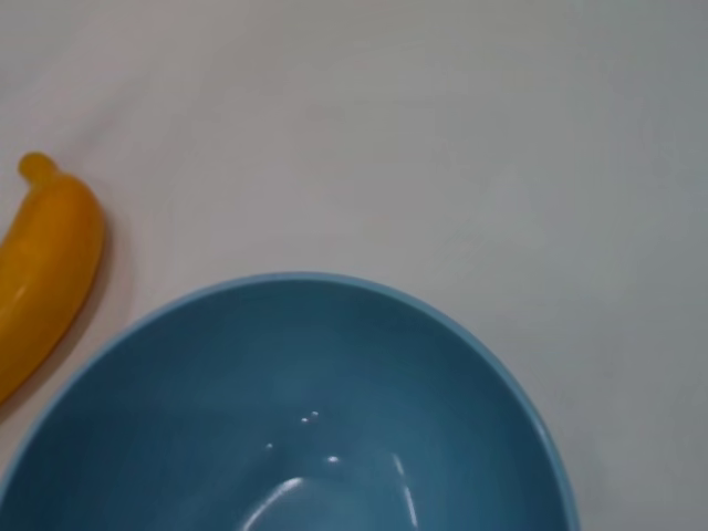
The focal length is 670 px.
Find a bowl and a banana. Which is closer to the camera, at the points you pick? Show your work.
Bowl: at (293, 401), depth: about 23.2 cm
Banana: at (52, 243), depth: about 26.8 cm
Depths: 23.2 < 26.8
Answer: bowl
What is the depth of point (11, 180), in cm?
33.3
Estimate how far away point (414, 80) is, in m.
0.334
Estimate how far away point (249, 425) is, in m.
0.231
